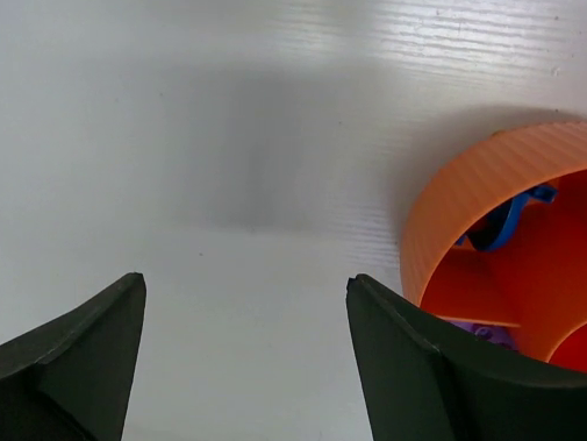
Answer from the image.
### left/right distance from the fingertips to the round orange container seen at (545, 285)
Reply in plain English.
I need to move sideways to line up with the round orange container seen at (545, 285), and the move is 0.122 meters to the right.

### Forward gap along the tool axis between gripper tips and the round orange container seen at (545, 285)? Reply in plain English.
Measured along the approach axis, the fingertips are short of the round orange container seen at (545, 285) by 0.017 meters.

